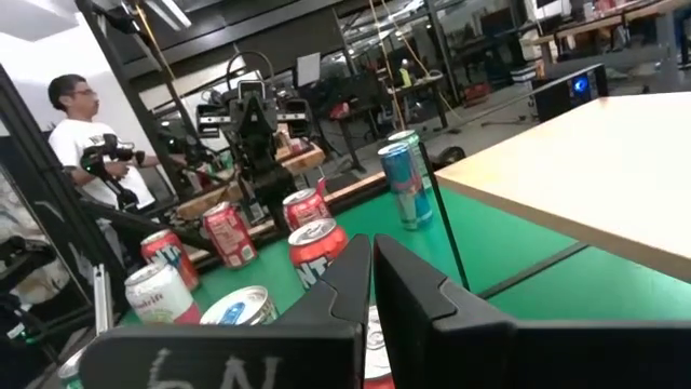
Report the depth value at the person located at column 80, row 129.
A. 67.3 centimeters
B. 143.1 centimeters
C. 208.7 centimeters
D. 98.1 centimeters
C

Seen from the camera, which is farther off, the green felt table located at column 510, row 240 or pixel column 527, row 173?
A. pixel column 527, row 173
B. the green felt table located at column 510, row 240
B

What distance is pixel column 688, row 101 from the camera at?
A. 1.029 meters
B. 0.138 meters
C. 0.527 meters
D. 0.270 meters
D

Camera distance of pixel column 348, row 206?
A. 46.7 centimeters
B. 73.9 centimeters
B

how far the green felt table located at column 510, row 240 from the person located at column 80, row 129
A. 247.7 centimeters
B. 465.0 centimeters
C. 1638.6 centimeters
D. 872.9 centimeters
A

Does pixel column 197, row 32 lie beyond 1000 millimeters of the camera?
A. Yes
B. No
A

